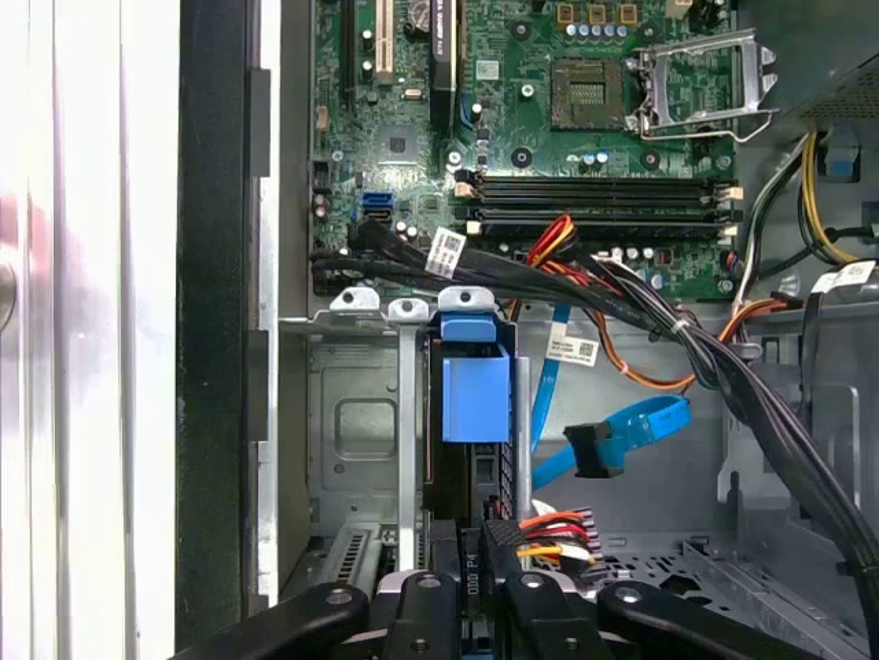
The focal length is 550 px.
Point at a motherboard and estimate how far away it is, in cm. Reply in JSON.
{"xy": [577, 124], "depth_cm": 31.2}
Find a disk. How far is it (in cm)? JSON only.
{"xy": [477, 392], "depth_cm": 17.0}
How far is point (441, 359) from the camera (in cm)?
17.3
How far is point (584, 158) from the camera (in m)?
0.31
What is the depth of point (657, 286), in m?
0.31
